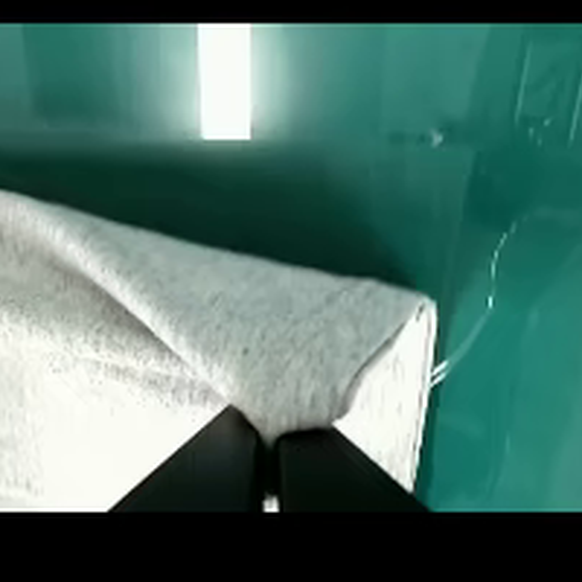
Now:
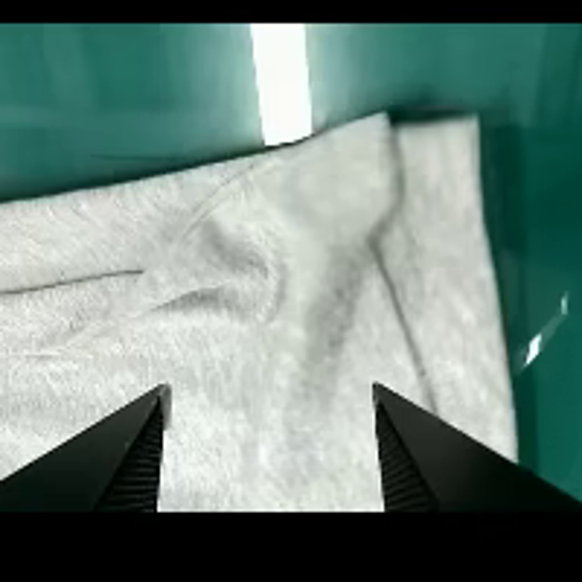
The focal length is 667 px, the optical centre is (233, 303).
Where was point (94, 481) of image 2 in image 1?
on the gripper
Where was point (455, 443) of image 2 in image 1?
on the gripper
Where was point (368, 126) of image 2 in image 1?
[328, 302]
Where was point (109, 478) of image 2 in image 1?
on the gripper
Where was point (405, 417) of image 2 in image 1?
on the gripper
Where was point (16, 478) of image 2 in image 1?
on the gripper
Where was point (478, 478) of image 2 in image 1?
on the gripper
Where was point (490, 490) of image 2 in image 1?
on the gripper
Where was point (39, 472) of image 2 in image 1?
on the gripper
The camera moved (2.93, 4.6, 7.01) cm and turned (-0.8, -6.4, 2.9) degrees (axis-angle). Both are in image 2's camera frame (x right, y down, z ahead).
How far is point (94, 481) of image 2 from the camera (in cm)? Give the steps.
Same point in image 1: it moves with the camera, so can't triangulate
Estimated depth ≈ 11.6 cm
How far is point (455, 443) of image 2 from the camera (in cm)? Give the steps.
Same point in image 1: it moves with the camera, so can't triangulate
Estimated depth ≈ 12.6 cm
